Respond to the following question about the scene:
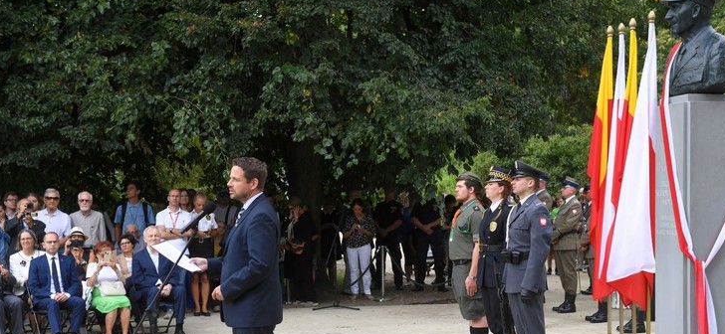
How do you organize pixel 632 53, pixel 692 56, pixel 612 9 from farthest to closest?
pixel 612 9 → pixel 632 53 → pixel 692 56

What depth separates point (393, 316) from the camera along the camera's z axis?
16306 millimetres

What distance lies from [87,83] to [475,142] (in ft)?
19.0

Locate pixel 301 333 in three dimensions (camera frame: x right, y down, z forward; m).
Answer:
(-0.80, 2.17, 14.60)

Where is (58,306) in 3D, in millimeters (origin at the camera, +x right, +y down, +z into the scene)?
(-3635, 1672, 13418)

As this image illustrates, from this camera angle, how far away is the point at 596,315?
1497 centimetres

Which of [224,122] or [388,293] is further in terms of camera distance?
[388,293]

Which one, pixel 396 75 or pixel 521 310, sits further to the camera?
pixel 396 75

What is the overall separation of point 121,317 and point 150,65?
4.09 metres

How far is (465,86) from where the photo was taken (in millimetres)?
16837

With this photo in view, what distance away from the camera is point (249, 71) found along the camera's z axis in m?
16.5

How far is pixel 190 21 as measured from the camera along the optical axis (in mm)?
16011

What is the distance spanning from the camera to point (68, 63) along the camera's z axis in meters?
16.1

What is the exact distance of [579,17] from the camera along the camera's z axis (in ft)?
60.3

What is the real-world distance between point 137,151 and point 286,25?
474 cm

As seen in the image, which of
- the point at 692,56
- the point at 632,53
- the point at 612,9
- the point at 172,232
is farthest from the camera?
the point at 612,9

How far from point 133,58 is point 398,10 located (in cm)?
423

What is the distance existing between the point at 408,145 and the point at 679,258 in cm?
741

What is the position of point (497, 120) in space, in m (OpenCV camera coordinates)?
(1.98, -0.68, 16.44)

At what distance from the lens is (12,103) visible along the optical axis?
16565mm

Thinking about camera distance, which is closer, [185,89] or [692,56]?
[692,56]

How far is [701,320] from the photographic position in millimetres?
8560

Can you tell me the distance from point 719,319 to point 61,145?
430 inches
